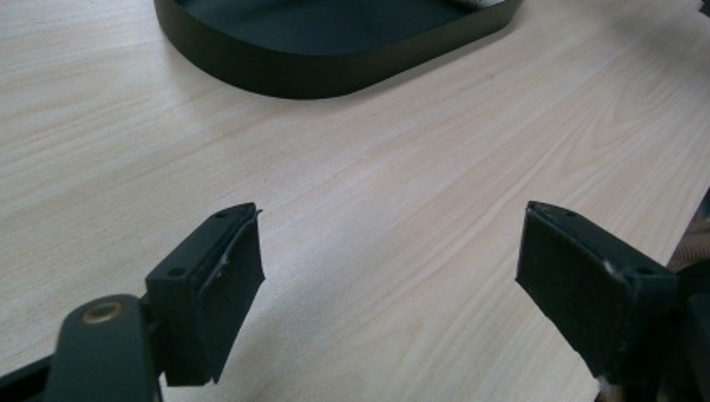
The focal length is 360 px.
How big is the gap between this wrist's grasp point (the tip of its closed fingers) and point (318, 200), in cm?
6.0

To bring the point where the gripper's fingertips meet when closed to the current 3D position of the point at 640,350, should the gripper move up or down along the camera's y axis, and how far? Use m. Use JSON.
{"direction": "down", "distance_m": 0.021}

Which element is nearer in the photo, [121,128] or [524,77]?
[121,128]

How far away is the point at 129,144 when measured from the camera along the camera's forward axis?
15.8 cm

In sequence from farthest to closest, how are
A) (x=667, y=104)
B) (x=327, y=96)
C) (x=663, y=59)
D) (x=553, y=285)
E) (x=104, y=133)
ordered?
(x=663, y=59), (x=667, y=104), (x=327, y=96), (x=104, y=133), (x=553, y=285)

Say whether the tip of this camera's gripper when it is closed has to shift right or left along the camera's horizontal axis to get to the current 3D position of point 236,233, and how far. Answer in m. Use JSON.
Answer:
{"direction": "left", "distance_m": 0.037}

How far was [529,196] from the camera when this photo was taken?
198 mm

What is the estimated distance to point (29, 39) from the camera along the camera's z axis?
0.571 ft

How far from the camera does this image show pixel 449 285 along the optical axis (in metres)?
0.159

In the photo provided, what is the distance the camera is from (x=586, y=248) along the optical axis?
74mm

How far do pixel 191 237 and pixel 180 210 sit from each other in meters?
0.080

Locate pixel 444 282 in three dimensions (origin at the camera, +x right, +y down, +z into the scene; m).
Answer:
(0.040, 0.036, 0.159)

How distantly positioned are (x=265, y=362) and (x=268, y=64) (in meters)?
0.131

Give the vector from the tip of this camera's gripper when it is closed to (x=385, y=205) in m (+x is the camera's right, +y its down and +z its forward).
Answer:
(0.005, -0.004, 0.061)

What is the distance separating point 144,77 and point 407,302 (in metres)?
0.165

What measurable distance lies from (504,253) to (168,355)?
6.02 inches

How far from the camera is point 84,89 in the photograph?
16.7cm

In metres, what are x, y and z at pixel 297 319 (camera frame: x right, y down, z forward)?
(-0.021, 0.045, 0.137)

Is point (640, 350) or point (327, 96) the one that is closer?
point (640, 350)

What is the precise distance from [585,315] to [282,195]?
0.122 m

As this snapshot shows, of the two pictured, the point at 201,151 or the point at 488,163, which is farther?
the point at 488,163

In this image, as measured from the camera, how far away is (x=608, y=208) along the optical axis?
0.208 metres

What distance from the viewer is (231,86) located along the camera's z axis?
0.189 meters

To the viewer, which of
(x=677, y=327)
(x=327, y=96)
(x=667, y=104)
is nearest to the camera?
(x=677, y=327)

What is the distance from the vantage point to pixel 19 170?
0.141 meters

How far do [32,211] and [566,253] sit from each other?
0.176 metres

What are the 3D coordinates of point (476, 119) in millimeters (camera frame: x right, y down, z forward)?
(75, -49, 221)
